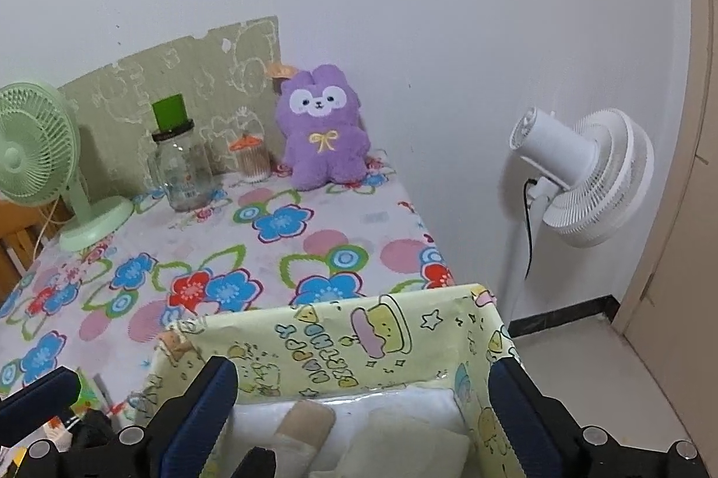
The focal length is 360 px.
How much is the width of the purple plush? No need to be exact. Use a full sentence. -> To grasp the purple plush, the gripper must open about 120 millimetres.
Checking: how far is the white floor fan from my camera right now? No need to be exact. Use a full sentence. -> The camera sees the white floor fan at a depth of 515 millimetres.
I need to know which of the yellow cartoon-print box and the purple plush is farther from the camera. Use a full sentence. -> Ranking the yellow cartoon-print box and the purple plush by depth, the farther comes out as the purple plush.
